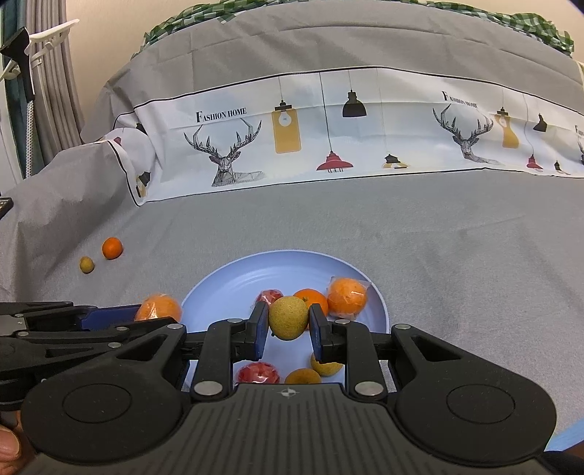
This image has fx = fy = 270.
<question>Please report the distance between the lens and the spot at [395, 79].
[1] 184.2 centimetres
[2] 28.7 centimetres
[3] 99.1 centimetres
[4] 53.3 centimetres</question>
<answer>4</answer>
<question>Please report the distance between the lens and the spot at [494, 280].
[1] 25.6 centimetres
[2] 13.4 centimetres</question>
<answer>1</answer>
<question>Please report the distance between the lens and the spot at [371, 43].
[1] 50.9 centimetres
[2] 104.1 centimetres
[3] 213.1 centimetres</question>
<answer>1</answer>
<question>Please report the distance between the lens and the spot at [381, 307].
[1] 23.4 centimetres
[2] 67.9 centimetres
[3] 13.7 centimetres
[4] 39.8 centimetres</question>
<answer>1</answer>
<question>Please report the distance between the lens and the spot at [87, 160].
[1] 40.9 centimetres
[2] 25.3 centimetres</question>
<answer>1</answer>
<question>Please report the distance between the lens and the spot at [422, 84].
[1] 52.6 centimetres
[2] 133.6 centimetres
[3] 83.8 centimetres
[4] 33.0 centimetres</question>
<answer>1</answer>
